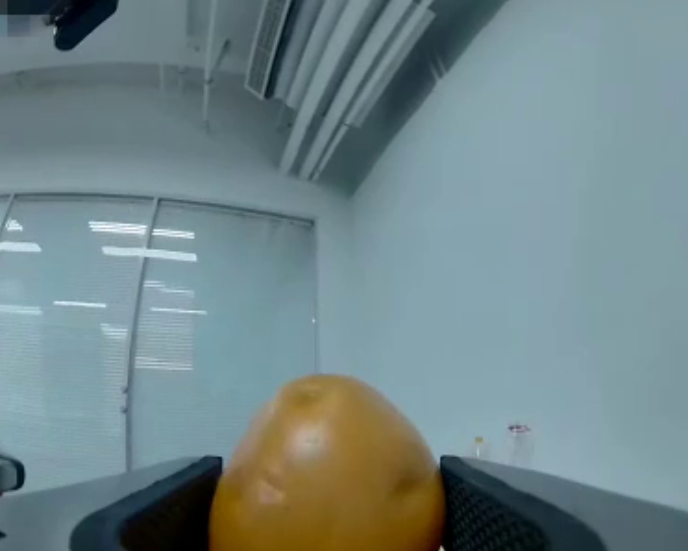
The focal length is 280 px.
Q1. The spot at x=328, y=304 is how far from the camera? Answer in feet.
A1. 6.3 feet

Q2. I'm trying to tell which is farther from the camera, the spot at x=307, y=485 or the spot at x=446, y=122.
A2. The spot at x=446, y=122

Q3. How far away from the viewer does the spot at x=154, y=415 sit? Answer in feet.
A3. 4.0 feet

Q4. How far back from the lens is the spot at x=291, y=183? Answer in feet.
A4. 7.3 feet

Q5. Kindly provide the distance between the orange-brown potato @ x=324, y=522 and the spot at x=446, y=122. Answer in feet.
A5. 5.3 feet

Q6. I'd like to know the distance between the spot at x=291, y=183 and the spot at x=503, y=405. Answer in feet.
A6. 6.8 feet

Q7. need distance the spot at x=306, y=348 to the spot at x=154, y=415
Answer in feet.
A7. 3.3 feet

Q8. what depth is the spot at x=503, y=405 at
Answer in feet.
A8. 2.6 feet

